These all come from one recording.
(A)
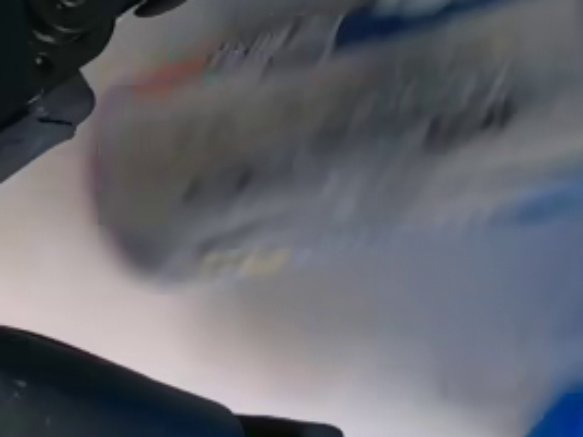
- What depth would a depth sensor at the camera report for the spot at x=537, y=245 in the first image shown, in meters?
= 0.225
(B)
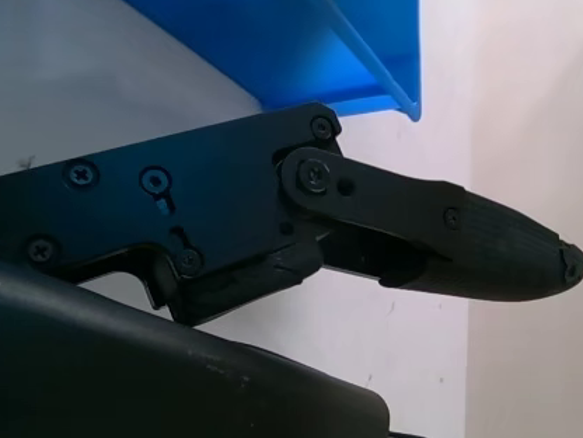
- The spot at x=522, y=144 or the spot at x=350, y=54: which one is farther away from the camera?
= spot at x=522, y=144
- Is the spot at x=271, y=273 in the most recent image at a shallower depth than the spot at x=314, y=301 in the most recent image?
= yes
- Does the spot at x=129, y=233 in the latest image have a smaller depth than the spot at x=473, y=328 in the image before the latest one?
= yes
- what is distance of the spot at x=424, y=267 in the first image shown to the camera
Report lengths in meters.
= 0.231
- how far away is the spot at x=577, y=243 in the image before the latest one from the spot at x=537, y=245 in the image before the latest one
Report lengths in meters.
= 0.009
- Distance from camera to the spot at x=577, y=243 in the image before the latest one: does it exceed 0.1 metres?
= yes
